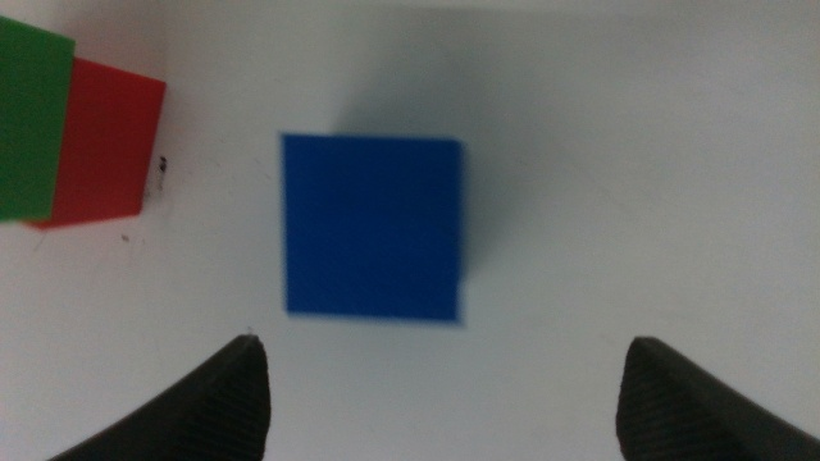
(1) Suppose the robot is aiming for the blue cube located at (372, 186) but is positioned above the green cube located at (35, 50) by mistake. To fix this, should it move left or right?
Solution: right
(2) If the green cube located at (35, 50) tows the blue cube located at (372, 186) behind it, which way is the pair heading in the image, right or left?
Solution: left
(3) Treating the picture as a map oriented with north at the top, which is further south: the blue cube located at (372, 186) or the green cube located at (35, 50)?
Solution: the blue cube
